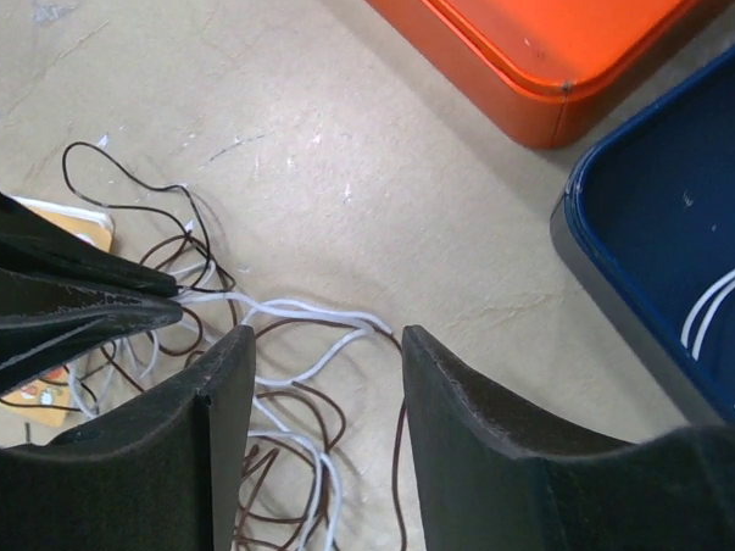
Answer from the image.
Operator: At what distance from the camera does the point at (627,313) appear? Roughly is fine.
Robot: The point at (627,313) sits about 17cm away.
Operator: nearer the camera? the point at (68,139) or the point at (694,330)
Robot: That's the point at (694,330).
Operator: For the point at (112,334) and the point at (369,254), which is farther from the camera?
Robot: My answer is the point at (369,254).
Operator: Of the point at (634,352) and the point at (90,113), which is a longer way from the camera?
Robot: The farther one is the point at (90,113).
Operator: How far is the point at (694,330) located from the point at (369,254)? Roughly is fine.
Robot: My estimate is 12cm.
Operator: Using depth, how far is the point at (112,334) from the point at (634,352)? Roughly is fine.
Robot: That's roughly 20cm.
